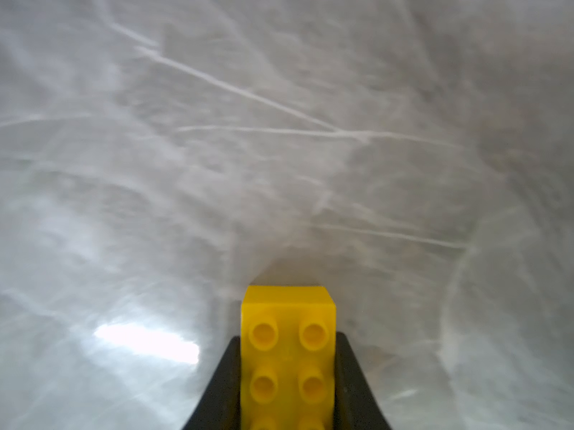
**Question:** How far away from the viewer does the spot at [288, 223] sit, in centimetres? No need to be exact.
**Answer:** 10

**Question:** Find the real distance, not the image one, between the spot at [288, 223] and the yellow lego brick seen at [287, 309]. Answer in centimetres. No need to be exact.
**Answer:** 3

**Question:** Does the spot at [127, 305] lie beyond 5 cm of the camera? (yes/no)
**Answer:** Yes

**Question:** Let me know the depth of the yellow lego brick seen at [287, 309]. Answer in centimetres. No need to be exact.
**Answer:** 8

